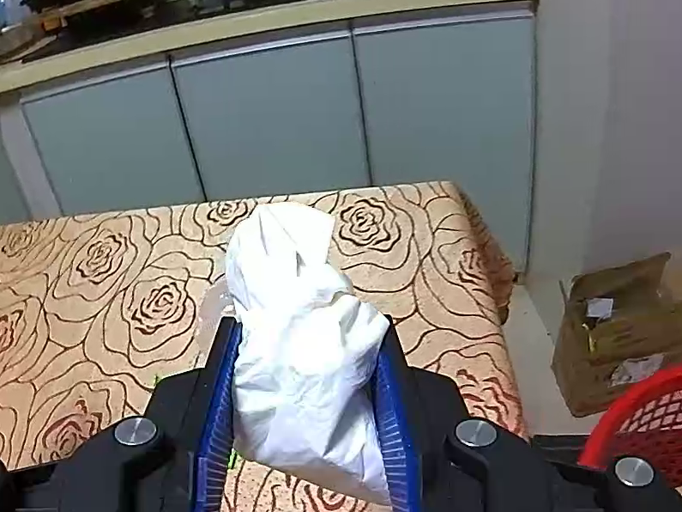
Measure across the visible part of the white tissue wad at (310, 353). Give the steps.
Physical span: about 2.8 cm
Opposite edges: (238, 353), (377, 353)
Apparent span = 377 - 238 = 139 px
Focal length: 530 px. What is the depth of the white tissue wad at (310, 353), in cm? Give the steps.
Depth = focal length * physical span / apparent span = 530 * 2.8 / 139 = 10.7 cm
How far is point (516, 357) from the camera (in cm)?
112.5
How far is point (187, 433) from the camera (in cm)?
7.7
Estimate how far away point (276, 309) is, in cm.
10.9
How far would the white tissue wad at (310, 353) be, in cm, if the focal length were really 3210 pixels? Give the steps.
Depth = focal length * physical span / apparent span = 3210 * 2.8 / 139 = 64.7 cm
